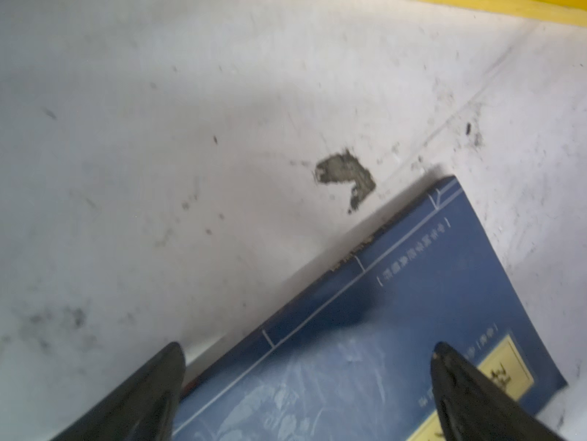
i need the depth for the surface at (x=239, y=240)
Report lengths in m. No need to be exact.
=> 0.10 metres
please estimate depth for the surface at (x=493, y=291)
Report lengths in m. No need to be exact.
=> 0.12 metres
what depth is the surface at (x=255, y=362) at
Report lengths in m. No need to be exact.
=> 0.10 metres
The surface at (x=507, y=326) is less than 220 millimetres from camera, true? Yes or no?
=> yes
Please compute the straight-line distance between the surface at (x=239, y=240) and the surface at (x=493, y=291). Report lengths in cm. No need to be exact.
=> 13 centimetres
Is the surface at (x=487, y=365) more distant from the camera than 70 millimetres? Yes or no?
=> yes
